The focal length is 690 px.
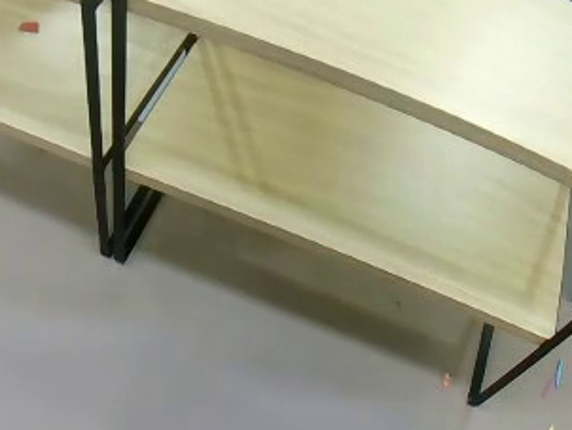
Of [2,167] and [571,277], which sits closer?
[2,167]

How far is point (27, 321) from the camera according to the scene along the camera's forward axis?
629mm

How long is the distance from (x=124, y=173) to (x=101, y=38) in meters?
0.147

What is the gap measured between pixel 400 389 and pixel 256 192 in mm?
262

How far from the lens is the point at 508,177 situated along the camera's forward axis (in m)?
0.640

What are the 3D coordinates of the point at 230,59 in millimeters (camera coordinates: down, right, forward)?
(-152, -53, 653)

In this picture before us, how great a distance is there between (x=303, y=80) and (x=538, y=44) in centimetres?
25.2

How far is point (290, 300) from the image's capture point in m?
0.702

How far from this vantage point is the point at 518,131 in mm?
408

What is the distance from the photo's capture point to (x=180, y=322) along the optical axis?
2.175 feet

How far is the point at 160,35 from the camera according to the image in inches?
25.81

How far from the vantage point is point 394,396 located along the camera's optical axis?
0.666 metres

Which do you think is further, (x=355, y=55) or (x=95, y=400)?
(x=95, y=400)

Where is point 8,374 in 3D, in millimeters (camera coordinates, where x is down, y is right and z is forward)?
(149, -262, 597)

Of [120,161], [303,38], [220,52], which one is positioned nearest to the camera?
[303,38]

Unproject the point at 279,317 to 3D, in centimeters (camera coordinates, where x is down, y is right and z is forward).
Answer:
(10.4, -0.6, 68.8)

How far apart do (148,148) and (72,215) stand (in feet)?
0.594

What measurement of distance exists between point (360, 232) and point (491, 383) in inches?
10.25

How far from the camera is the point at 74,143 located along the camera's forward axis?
0.562m

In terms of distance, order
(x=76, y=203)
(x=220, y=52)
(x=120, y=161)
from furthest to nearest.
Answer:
(x=76, y=203) → (x=220, y=52) → (x=120, y=161)

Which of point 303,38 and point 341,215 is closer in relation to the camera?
point 303,38

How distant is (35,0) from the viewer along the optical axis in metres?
0.648

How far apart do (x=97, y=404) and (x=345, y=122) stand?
35.1 cm
